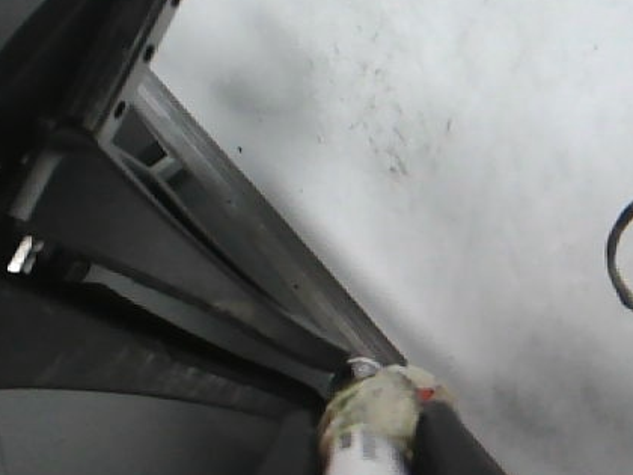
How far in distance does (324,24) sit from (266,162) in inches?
2.41

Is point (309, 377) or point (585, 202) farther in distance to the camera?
point (585, 202)

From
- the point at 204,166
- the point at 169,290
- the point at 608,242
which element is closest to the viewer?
the point at 169,290

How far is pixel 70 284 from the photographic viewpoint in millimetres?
156

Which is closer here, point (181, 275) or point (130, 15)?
point (181, 275)

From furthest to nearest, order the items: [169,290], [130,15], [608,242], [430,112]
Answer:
[430,112]
[608,242]
[130,15]
[169,290]

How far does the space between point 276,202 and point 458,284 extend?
0.296 feet

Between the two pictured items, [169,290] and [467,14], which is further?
[467,14]

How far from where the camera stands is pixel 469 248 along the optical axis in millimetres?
226

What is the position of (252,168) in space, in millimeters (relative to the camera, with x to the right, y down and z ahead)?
(-26, -28, 299)

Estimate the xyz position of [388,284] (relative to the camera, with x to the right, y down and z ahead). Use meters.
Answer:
(0.025, 0.016, 0.255)

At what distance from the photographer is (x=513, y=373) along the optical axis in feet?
0.730

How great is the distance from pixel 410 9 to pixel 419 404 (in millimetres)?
148

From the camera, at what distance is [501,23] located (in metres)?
0.204

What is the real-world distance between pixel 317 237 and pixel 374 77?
66mm

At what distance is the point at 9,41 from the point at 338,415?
0.345ft

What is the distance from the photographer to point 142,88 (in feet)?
1.132

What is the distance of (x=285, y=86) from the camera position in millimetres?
275

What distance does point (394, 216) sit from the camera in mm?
246

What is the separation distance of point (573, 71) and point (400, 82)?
5.9cm

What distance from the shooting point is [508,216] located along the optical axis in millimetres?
214

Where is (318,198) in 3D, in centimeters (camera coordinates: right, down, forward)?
(0.1, -1.4, 27.3)

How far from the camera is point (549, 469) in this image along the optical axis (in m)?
0.219
